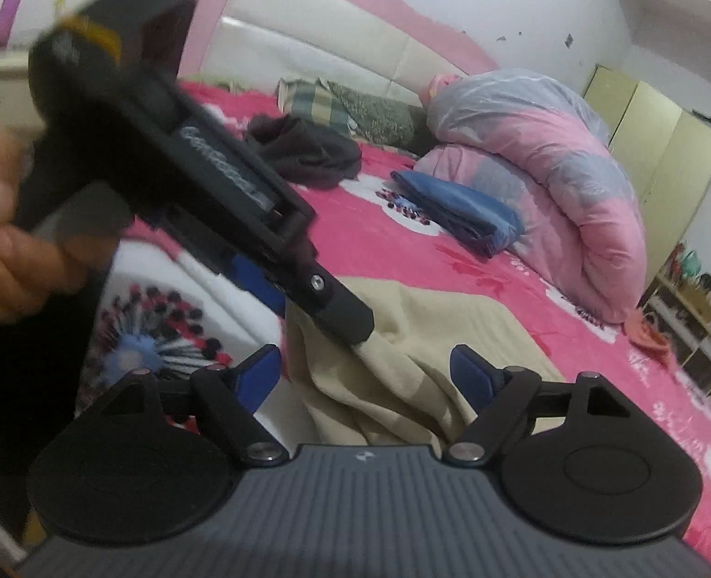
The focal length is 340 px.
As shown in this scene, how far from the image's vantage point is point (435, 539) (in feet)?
0.13

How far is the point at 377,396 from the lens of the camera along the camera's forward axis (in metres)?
0.15

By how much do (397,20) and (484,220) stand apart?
36.93 inches

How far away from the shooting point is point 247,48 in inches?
31.54

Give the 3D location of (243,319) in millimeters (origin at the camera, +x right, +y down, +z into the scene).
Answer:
(-80, 22, 237)

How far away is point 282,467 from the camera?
0.184ft

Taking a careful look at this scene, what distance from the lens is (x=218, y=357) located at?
203 mm

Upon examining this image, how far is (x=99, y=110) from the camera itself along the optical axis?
0.06 metres

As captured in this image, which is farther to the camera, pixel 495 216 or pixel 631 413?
pixel 495 216

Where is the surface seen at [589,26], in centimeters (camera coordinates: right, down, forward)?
(154.6, -171.3, 135.0)

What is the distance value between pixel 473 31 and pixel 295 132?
52.54 inches

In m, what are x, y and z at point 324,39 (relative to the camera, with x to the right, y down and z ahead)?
(-0.107, -0.798, 0.893)

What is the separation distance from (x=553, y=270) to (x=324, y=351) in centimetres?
71.0

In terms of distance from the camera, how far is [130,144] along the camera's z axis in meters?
0.07

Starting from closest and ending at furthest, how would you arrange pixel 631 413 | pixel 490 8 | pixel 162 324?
pixel 631 413
pixel 162 324
pixel 490 8

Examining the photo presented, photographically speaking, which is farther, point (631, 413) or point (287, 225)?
point (287, 225)

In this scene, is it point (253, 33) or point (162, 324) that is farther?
point (253, 33)

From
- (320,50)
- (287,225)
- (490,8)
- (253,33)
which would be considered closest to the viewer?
(287,225)

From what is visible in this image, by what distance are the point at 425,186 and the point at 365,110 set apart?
436 millimetres

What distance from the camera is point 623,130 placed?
5.005 ft

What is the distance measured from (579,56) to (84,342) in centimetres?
263.2

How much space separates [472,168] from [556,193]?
0.23m

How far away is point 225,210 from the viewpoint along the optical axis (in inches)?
3.37
